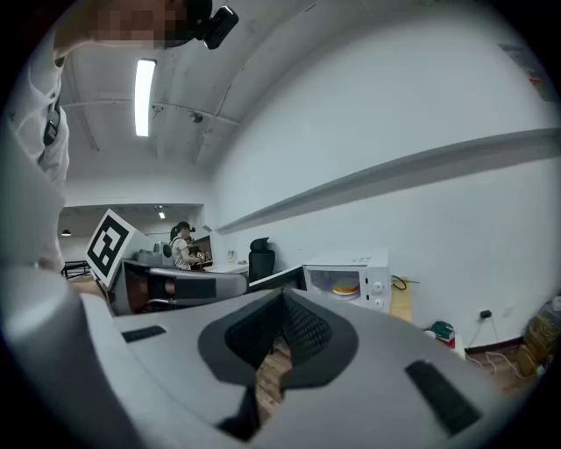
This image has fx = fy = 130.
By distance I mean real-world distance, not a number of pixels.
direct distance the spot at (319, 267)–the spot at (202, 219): 3.3 m
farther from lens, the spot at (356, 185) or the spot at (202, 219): the spot at (202, 219)
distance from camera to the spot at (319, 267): 0.7 m
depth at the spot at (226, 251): 2.7 m
